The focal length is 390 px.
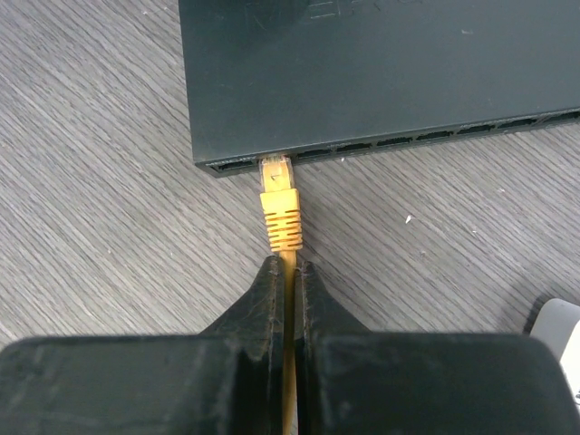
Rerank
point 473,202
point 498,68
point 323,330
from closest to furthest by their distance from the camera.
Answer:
point 323,330, point 498,68, point 473,202

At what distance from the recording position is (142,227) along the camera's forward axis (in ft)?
0.527

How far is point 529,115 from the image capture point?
12.5 centimetres

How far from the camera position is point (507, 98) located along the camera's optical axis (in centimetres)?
12.5

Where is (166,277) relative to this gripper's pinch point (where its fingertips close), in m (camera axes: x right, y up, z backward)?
(-0.050, -0.004, -0.008)

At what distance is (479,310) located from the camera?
14.2 centimetres

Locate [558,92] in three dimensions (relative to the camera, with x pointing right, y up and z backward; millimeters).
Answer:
(87, 40, -123)

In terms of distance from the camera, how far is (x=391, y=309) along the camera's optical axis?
0.146 metres

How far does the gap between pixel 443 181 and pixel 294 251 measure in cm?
6.3

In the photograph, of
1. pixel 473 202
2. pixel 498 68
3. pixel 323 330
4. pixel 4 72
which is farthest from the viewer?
pixel 4 72

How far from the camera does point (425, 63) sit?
130mm

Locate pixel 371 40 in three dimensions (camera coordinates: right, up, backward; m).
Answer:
(0.028, 0.060, -0.132)

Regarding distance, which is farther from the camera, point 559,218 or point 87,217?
point 87,217

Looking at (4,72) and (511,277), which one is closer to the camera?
(511,277)

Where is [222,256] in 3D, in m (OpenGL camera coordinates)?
(-0.027, -0.016, -0.156)

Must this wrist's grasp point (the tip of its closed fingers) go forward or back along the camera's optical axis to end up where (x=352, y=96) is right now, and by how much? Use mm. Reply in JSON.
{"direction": "back", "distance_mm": 18}

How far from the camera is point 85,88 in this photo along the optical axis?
0.559 feet

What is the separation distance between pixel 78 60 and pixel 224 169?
0.283 feet

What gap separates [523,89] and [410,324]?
0.090 m

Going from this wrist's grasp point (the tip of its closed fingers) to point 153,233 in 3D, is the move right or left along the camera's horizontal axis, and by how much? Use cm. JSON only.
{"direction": "left", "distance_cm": 5.6}

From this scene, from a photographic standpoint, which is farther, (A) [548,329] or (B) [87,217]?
(B) [87,217]

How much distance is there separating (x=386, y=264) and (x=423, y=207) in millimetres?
26

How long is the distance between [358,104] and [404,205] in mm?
44

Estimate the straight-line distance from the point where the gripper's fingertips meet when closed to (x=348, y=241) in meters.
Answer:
0.024

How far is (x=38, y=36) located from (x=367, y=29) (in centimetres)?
14.5

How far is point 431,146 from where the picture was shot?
151mm

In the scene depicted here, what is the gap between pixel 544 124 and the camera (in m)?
0.143
